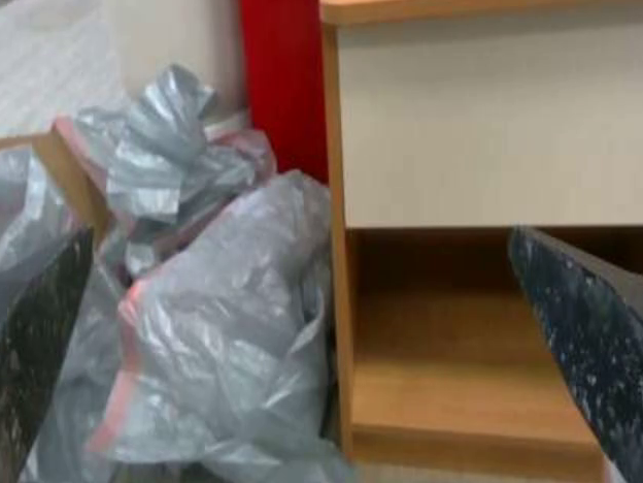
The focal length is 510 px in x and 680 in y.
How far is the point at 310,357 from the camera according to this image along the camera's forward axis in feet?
1.918

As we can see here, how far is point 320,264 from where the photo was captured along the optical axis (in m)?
0.621

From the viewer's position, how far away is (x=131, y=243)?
2.473 ft

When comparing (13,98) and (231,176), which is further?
(13,98)

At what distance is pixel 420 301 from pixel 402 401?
143 mm

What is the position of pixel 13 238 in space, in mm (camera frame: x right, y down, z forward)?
(-429, -3, 654)

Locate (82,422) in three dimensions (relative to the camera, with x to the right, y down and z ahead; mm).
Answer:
(-324, 185, 653)

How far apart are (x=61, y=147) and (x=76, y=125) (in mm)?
39

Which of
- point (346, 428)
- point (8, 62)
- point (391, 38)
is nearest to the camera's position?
point (391, 38)

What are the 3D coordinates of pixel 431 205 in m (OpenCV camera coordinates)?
(0.096, -0.024, 0.469)

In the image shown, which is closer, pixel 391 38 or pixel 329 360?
pixel 391 38

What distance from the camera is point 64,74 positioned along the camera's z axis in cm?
181.2

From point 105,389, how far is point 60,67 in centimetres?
156.0

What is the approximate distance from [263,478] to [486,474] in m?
0.263

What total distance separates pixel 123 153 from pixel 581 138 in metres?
0.650

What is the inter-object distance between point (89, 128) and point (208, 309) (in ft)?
1.401

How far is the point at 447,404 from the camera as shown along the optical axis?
2.005ft

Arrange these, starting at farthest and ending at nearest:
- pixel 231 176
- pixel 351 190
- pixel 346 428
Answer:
pixel 231 176 → pixel 346 428 → pixel 351 190

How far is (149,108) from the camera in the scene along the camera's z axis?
82.1cm

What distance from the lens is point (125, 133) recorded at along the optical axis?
0.808 metres

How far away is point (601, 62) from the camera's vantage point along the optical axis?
0.400 metres

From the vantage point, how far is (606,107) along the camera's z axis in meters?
0.416

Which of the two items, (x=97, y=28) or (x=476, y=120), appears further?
(x=97, y=28)
